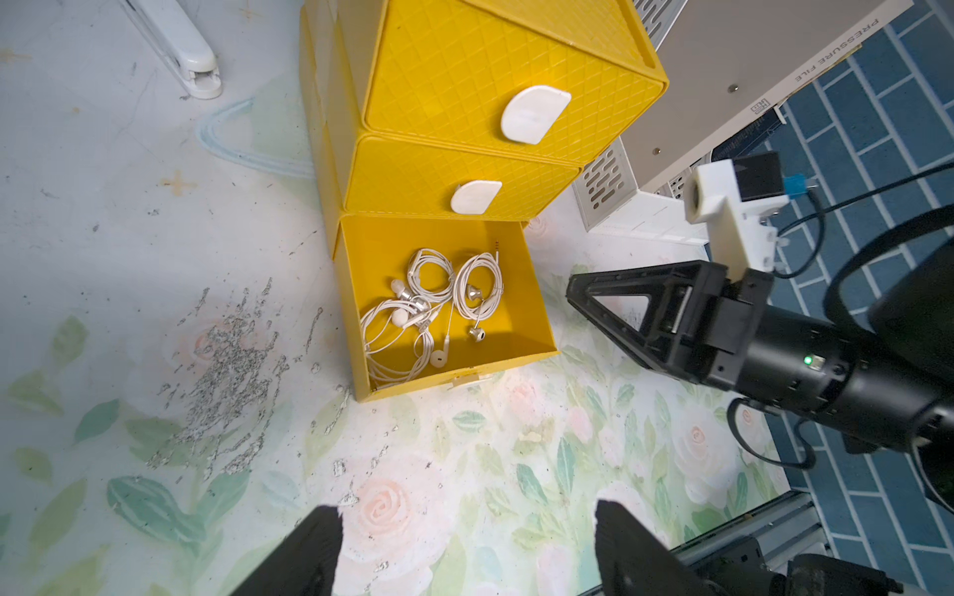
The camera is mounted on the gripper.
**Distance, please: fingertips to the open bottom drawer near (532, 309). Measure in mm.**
About 267 mm.

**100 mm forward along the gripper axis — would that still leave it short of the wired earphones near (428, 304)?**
Yes.

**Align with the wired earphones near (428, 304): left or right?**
Left.

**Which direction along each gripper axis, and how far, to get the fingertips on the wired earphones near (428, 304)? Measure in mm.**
37 mm to the left; 46 mm down; 232 mm forward.

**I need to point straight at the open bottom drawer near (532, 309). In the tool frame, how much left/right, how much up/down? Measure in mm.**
69 mm to the right; 60 mm down.

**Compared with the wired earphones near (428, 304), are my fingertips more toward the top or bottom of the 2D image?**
Bottom.

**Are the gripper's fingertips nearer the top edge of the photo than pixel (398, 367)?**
No.

